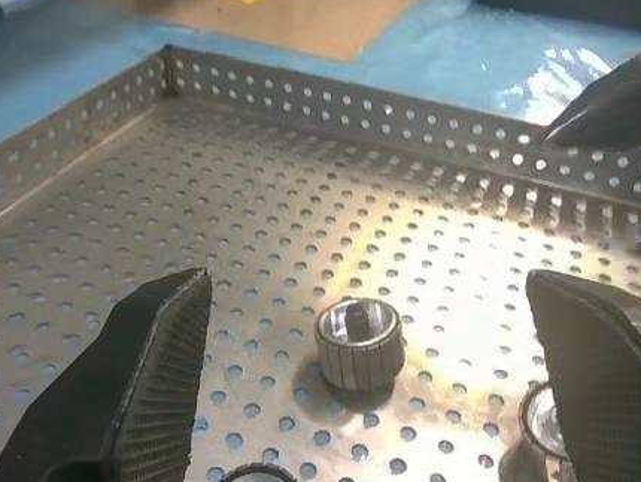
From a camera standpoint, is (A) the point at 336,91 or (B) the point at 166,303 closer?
(B) the point at 166,303

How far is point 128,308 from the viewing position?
84 millimetres

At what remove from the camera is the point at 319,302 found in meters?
0.277

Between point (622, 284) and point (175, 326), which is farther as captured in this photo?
point (622, 284)

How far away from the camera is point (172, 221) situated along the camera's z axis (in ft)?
1.043

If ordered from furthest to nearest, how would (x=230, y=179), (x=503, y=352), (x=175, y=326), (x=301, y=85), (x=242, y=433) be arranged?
(x=301, y=85) → (x=230, y=179) → (x=503, y=352) → (x=242, y=433) → (x=175, y=326)

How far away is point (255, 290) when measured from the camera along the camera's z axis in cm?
28.0

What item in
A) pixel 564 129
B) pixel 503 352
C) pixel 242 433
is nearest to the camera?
pixel 564 129

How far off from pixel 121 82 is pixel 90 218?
4.64 inches

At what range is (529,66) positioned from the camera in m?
0.524

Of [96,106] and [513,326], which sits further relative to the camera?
[96,106]

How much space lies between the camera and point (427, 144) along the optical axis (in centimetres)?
38.9

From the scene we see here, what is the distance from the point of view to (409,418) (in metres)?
0.229

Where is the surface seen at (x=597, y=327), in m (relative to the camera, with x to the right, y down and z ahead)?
(0.039, 0.012, 0.083)

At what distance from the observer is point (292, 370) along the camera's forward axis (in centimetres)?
24.3

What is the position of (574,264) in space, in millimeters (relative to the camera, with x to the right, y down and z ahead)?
(135, 13, 311)

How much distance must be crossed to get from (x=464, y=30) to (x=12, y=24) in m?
0.448

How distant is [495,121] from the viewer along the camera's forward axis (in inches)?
14.67

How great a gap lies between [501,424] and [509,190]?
17.5cm

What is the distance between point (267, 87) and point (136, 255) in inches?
6.96

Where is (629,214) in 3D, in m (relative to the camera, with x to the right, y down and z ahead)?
(0.183, -0.016, 0.346)

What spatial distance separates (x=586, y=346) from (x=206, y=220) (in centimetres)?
25.9
